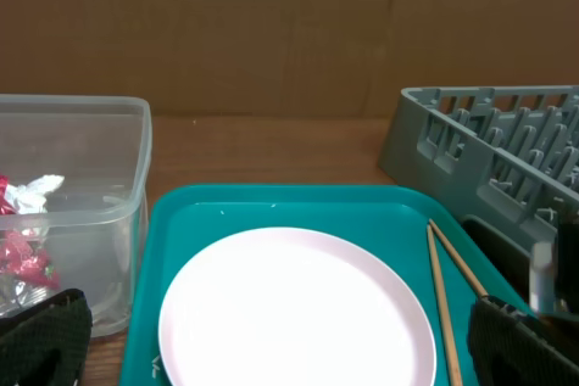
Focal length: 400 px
For the TCP to reach the plate at x=293, y=314, what translation is needed in the TCP frame (inches)? Roughly is fine. Answer in JSON. Use signs: + is left and down and forward. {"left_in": 0, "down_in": 6, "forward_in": 6}
does the teal tray at x=373, y=214 fall within 33 inches of gripper tips
Answer in JSON. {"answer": true}
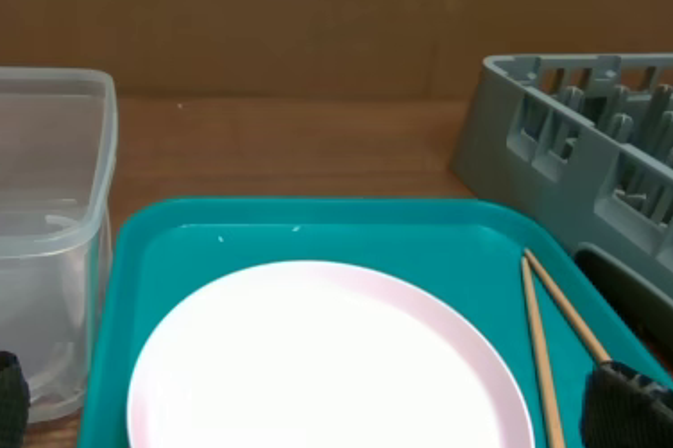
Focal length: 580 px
For the TCP to reach the plate at x=324, y=389, what translation is needed in the TCP frame (inches)? Roughly is fine. Answer in JSON. Count left and down and forward as positive. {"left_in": 0, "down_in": 6, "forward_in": 6}
does the teal tray at x=446, y=242 fall within 32 inches of gripper tips
Answer in JSON. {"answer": true}
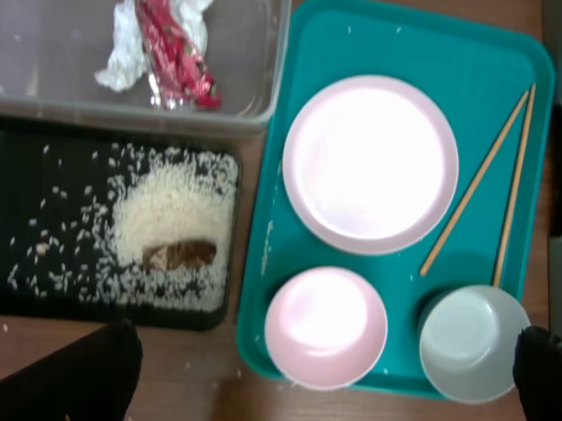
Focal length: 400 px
For the TCP to reach the teal tray at x=472, y=62, what translation is needed in the TCP frame (inches)? Roughly is fine. Answer in JSON. Count left and down and forward as positive. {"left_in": -6, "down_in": -1, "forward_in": 16}
does the white bowl at x=371, y=148 fall within 30 inches of gripper tips
Answer in JSON. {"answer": true}
